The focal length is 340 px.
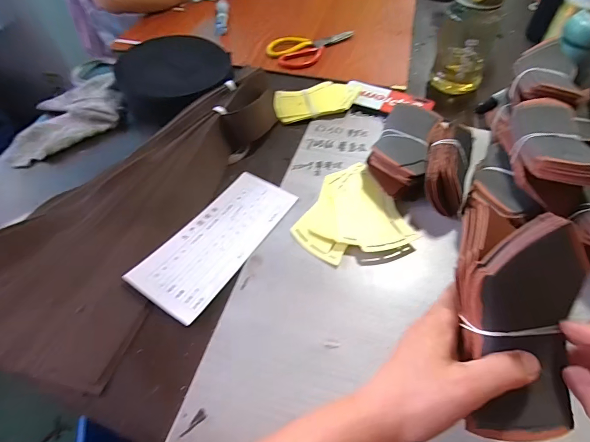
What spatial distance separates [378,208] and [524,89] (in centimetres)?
26.4

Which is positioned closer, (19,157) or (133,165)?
(133,165)

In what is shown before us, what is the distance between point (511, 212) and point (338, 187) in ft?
0.706

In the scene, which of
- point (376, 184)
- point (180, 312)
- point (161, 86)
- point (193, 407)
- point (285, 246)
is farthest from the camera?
point (161, 86)

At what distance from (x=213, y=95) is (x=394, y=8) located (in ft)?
2.003

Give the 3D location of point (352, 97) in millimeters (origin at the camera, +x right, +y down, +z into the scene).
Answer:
(102, -214, 589)

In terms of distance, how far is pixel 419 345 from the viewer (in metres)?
0.231

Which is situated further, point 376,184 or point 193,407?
point 376,184

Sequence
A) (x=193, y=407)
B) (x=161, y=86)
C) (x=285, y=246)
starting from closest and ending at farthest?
(x=193, y=407) < (x=285, y=246) < (x=161, y=86)

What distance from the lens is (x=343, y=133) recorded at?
560 mm

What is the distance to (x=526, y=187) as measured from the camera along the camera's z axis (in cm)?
38.5

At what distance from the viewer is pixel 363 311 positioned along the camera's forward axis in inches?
14.83

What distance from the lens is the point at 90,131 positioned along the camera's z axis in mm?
575

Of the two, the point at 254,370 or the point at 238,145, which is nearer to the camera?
the point at 254,370

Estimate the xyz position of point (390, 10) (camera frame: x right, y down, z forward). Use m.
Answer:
(0.244, -0.537, 0.857)

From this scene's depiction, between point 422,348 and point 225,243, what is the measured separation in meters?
0.274

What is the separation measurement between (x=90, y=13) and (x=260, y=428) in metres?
1.084

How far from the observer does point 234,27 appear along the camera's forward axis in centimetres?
79.0

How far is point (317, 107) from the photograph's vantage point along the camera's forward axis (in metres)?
0.576

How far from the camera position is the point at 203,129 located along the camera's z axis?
1.619ft

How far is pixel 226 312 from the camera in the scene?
0.379 meters

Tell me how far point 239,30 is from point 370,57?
0.301 meters

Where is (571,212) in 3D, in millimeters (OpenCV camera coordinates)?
(328, -11, 379)
